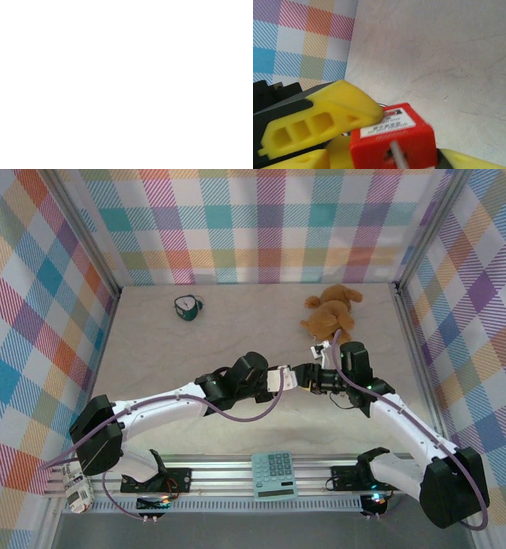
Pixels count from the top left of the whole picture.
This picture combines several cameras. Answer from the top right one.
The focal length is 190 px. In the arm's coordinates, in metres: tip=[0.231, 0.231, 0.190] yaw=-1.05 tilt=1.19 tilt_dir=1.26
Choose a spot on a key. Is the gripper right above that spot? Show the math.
Key: pixel (401, 167)
Going straight down, the gripper lands at: (381, 159)
Gap right in the picture: about 0.018 m
Gap up in the picture: about -0.002 m
Picture right, in the arm's axes = (cos(yaw), sin(yaw)) = (cos(-1.05), sin(-1.05)) = (0.498, -0.867)
Picture up, in the arm's axes = (-sin(yaw), cos(yaw)) = (0.867, 0.498)
Move = gap right * picture right + gap up * picture up = 0.018 * (0.498, -0.867) + (-0.002) * (0.867, 0.498) = (0.007, -0.017) m
Goal = tip + move = (0.231, 0.231) + (0.007, -0.017) = (0.238, 0.214) m
Distance to move = sqrt(0.007^2 + (-0.017)^2) = 0.018 m
Lined up (within 0.02 m)? 0.018 < 0.02, so yes
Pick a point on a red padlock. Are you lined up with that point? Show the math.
Red padlock: pixel (393, 140)
Going straight down, the gripper lands at: (381, 159)
Gap right in the picture: about 0.016 m
Gap up in the picture: about 0.008 m
Picture right, in the arm's axes = (cos(yaw), sin(yaw)) = (cos(-1.05), sin(-1.05)) = (0.498, -0.867)
Picture up, in the arm's axes = (-sin(yaw), cos(yaw)) = (0.867, 0.498)
Move = gap right * picture right + gap up * picture up = 0.016 * (0.498, -0.867) + 0.008 * (0.867, 0.498) = (0.015, -0.010) m
Goal = tip + move = (0.231, 0.231) + (0.015, -0.010) = (0.246, 0.221) m
Distance to move = sqrt(0.015^2 + (-0.010)^2) = 0.018 m
Lined up (within 0.02 m)? 0.018 < 0.02, so yes
